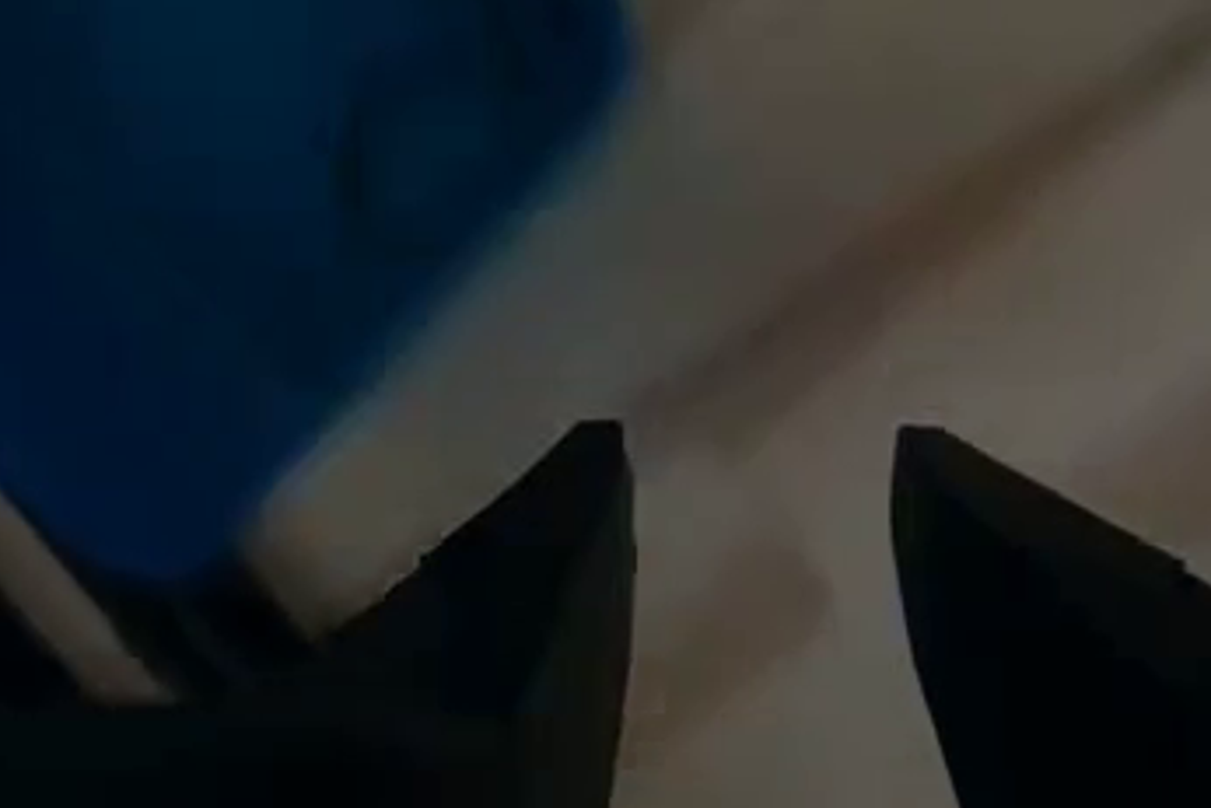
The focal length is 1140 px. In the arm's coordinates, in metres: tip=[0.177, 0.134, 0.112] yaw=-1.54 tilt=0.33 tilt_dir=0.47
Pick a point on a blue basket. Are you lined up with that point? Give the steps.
Blue basket: at (75, 40)
Where the gripper would land: (811, 356)
Error right in the image ≈ -0.154 m
Error up in the image ≈ 0.066 m
Image right, in the arm's axes = (cos(yaw), sin(yaw)) = (cos(-1.54), sin(-1.54)) = (0.031, -1.000)
Image up, in the arm's axes = (-sin(yaw), cos(yaw)) = (1.000, 0.031)
Move = error right × image right + error up × image up = -0.154 × (0.031, -1.000) + 0.066 × (1.000, 0.031) = (0.061, 0.156) m
Goal = tip + move = (0.177, 0.134) + (0.061, 0.156) = (0.238, 0.290) m
Length of the move = √(0.061² + 0.156²) = 0.168 m
Lined up (within 0.02 m)? 0.168 ≥ 0.02, so no
